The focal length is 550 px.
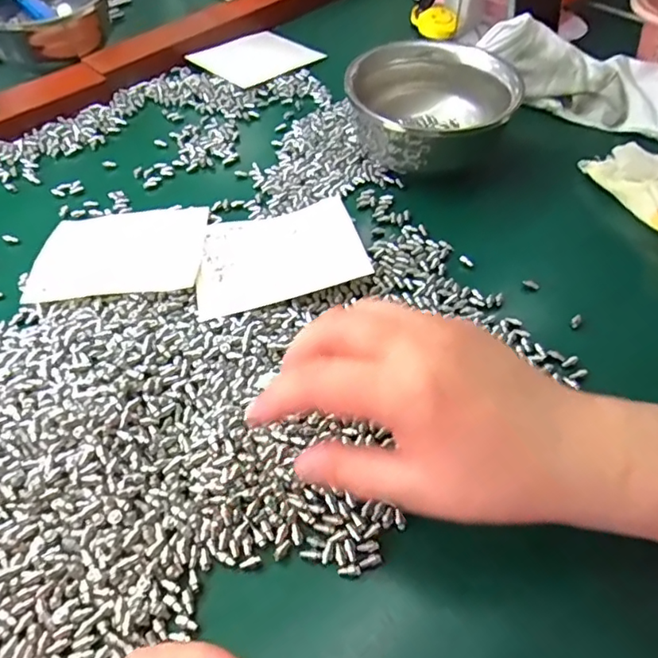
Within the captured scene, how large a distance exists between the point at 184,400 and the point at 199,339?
3.7cm

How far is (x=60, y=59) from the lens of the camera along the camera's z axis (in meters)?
0.505

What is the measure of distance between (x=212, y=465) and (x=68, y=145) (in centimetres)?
33.0

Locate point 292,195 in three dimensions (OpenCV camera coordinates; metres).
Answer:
(-0.028, -0.100, 0.417)

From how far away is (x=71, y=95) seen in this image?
0.485m

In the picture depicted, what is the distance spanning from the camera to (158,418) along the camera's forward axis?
29.5 cm

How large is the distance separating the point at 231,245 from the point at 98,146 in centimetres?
18.2

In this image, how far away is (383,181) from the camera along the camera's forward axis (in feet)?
1.421

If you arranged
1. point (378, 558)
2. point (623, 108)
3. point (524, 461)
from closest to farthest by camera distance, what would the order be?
point (524, 461)
point (378, 558)
point (623, 108)

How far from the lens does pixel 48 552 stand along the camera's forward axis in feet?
0.831

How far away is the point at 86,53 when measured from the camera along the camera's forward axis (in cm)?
51.5

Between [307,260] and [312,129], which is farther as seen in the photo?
[312,129]

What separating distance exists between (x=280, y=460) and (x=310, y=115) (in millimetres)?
326

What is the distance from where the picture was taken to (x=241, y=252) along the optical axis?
374mm

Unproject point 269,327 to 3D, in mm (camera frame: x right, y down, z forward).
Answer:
(-36, -1, 334)

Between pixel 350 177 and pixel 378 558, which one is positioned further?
pixel 350 177

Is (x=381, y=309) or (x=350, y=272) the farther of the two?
(x=350, y=272)

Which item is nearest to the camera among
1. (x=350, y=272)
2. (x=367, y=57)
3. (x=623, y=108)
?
(x=350, y=272)

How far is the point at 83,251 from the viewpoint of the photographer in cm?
37.7

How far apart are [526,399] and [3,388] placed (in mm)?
270

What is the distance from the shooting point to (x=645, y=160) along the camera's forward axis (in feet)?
1.402

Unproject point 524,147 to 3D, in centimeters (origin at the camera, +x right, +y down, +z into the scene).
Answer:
(16.6, -15.3, 46.9)

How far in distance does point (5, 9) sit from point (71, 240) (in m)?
0.304
